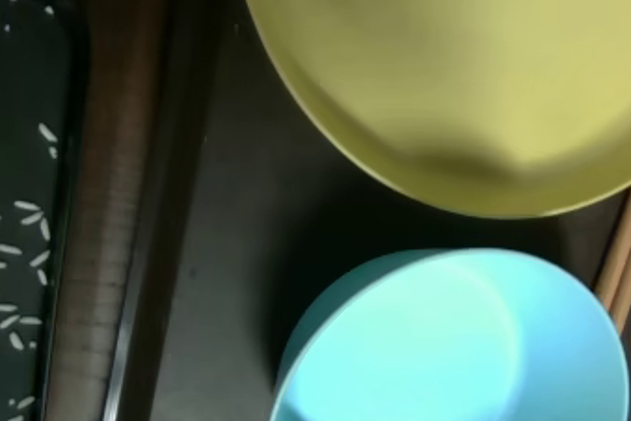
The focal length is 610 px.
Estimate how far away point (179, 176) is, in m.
0.191
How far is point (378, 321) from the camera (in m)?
0.216
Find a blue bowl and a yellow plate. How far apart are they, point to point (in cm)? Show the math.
Blue bowl: pixel (455, 343), depth ≈ 22.6 cm
Yellow plate: pixel (509, 43), depth ≈ 20.6 cm
Offset in the image plane ≈ 10.7 cm
Depth offset = 22.6 - 20.6 = 2.0 cm
Total distance = √(offset in the image plane² + depth offset²) = √(10.7² + 2.0²) = 10.9 cm
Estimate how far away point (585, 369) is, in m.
0.206
